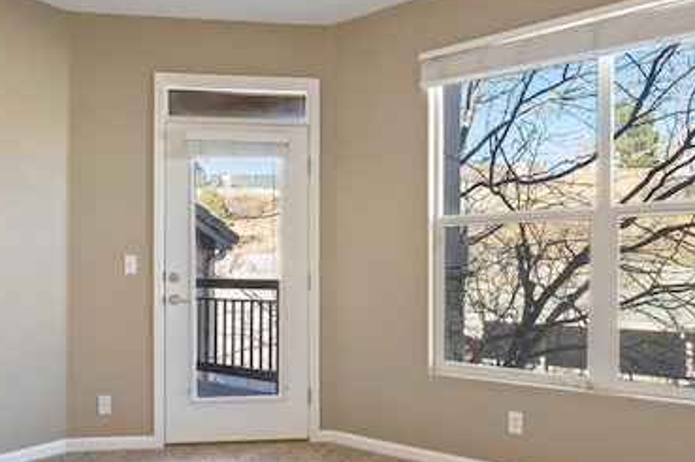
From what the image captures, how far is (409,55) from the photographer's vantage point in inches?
144

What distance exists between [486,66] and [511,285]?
1130 millimetres

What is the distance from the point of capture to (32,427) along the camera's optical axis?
3.31 meters

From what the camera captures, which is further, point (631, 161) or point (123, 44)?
point (123, 44)

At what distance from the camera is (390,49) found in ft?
12.2

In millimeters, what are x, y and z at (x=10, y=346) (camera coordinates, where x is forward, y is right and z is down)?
(3226, -1840, 625)

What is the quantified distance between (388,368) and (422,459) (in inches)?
21.1

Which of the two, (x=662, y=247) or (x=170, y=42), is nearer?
(x=662, y=247)

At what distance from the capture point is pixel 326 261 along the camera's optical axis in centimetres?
385

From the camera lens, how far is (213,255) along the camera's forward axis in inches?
147

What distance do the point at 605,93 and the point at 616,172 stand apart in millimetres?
378

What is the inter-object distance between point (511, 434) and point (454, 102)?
5.92 ft

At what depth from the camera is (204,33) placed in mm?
3793

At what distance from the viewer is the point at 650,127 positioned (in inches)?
116

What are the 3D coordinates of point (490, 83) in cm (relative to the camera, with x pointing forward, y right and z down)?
(344, 75, -77)

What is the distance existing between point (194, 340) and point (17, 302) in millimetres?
1005

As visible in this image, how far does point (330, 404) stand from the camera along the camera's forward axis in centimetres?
378

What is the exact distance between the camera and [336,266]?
151 inches

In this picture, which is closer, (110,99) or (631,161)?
(631,161)

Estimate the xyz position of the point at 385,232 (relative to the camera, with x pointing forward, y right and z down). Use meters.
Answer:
(3.67, 0.21, 0.02)

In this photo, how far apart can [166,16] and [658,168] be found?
278 cm
